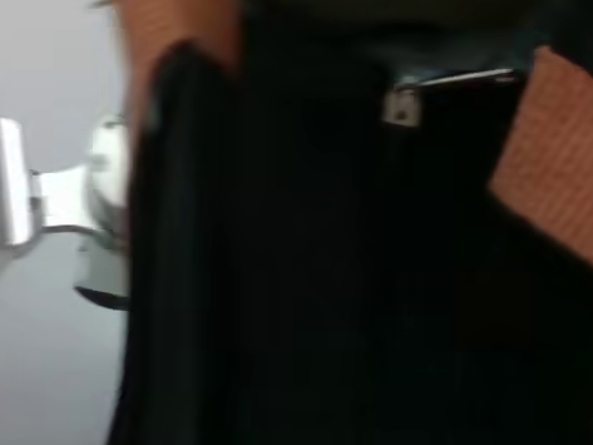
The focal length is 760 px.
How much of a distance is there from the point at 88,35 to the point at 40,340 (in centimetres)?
32.1

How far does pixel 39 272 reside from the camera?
80.1 cm

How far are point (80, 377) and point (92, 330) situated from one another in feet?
0.18

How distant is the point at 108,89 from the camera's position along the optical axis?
773 millimetres

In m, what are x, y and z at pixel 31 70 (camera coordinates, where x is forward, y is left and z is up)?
(0.753, 0.257, 0.147)

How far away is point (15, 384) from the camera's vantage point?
0.81 meters

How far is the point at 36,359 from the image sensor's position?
0.81 metres

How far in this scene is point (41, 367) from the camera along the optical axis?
81.8 cm

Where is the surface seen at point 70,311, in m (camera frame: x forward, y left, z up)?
(0.815, 0.242, -0.096)

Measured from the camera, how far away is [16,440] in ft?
2.69

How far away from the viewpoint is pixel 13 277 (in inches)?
31.35

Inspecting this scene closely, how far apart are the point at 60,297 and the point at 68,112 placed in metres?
0.20

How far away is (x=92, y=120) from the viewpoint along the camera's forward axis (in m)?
0.77

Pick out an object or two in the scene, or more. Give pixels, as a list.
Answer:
- black fabric (306,326)
